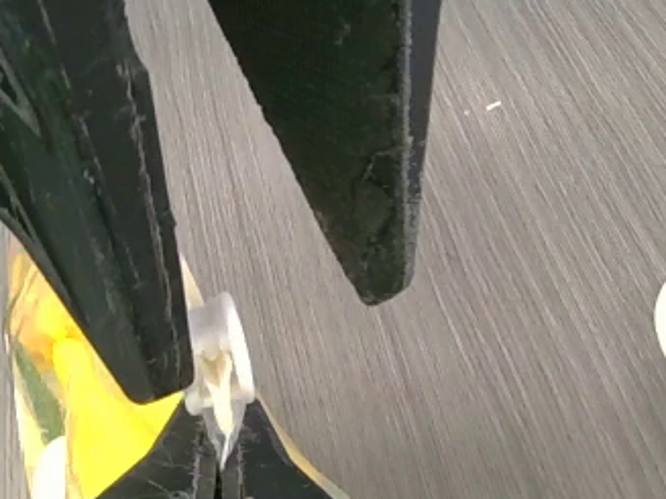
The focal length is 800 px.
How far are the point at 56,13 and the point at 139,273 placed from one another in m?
0.03

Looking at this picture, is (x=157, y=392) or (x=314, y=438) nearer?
(x=157, y=392)

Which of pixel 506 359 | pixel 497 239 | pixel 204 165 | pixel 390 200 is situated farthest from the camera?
pixel 204 165

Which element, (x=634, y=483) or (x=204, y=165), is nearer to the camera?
(x=634, y=483)

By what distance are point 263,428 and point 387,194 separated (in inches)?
1.59

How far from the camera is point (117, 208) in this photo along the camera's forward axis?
0.08 metres

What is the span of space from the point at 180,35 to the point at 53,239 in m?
0.53

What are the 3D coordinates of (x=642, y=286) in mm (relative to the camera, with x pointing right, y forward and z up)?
(163, 445, -21)

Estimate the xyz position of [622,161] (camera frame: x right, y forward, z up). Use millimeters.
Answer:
(168, 494, 50)

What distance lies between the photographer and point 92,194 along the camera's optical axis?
0.264 feet

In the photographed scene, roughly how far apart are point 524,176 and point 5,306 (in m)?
0.32

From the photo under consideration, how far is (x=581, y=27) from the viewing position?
564mm

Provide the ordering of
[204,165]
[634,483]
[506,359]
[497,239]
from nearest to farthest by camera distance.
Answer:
[634,483] → [506,359] → [497,239] → [204,165]

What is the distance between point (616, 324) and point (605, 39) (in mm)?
217

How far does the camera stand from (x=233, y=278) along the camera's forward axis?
1.530 feet

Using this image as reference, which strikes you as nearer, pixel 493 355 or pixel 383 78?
pixel 383 78

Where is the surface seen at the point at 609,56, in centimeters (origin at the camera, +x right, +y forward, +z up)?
(17.6, 54.6, 12.3)

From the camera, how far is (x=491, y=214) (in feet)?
1.57

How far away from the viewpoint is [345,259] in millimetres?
114

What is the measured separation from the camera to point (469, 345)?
1.410 feet

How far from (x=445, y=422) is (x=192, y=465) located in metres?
0.32

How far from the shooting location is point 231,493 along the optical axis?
0.09 meters

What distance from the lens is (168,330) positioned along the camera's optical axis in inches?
3.67
